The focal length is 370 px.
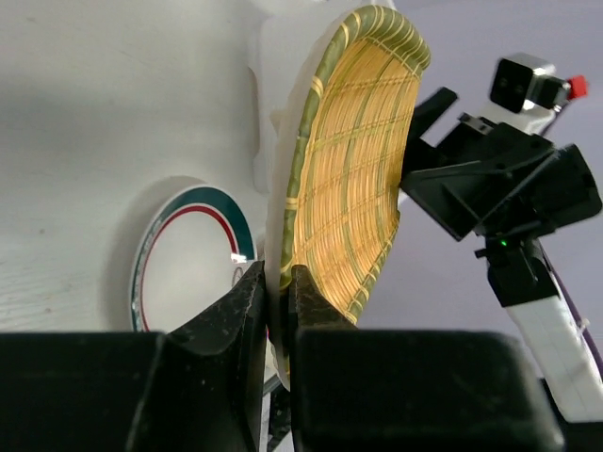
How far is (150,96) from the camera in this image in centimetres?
33.0

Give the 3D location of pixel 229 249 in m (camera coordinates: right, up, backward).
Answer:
(-0.078, -0.024, -0.447)

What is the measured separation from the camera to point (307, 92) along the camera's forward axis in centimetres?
10.7

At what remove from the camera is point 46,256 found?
0.830 ft

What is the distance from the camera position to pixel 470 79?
789mm

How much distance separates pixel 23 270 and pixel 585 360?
54.7 cm

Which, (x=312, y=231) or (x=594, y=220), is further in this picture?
(x=594, y=220)

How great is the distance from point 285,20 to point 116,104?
25.1 centimetres

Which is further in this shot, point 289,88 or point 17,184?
point 289,88

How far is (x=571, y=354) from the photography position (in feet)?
1.35

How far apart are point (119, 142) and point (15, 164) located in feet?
0.27

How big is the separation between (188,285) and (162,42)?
0.24m

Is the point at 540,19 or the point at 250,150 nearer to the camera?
the point at 250,150

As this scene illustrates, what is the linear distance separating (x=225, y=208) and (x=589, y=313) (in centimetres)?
71.2

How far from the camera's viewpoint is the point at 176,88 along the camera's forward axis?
36.0cm

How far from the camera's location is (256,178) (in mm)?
503

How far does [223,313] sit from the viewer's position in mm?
92

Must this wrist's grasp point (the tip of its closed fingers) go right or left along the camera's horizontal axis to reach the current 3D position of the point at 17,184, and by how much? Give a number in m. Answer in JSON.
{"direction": "left", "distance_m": 0.172}

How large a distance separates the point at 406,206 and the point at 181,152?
0.61 metres

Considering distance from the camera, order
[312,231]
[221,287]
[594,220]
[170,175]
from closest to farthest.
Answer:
[312,231], [170,175], [221,287], [594,220]

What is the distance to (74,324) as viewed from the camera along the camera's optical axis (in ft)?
0.90

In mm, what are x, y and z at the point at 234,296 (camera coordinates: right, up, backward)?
(-17, -19, -105)

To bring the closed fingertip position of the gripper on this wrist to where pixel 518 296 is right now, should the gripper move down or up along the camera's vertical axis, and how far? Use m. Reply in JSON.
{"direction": "down", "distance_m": 0.055}

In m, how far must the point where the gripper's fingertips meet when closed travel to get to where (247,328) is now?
0.07

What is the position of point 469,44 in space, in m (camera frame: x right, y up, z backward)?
(0.376, 0.397, -0.785)

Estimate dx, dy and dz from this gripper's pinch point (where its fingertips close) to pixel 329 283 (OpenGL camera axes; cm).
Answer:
(2.3, -1.1, -3.7)

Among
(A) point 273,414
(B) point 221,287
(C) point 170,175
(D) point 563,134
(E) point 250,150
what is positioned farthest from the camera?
(D) point 563,134
